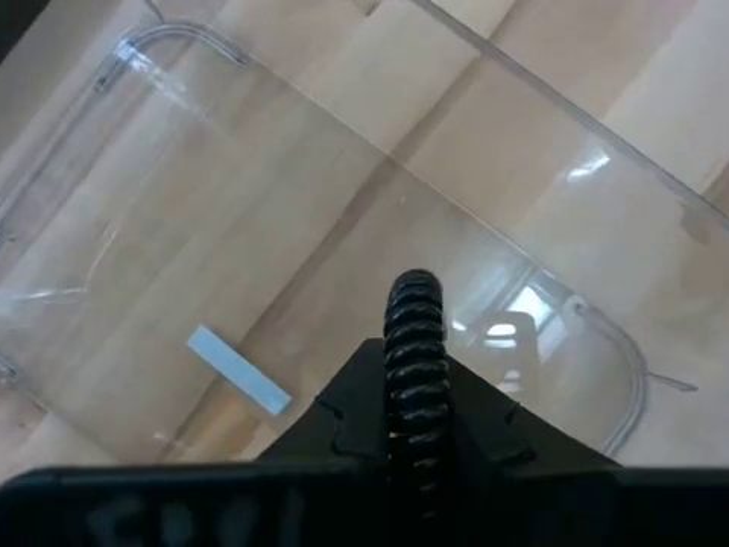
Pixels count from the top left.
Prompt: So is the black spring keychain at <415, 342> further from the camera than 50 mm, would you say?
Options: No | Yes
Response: Yes

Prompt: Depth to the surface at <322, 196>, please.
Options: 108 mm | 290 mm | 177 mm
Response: 177 mm

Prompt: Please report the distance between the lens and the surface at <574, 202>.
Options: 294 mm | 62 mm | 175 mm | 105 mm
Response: 175 mm

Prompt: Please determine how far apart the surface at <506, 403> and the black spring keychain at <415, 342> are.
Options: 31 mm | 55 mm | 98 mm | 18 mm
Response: 18 mm

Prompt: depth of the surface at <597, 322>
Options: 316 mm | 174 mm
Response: 174 mm

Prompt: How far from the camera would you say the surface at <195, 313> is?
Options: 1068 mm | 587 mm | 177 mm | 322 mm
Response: 177 mm

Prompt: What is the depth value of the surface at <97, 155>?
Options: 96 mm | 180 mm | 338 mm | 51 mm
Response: 180 mm

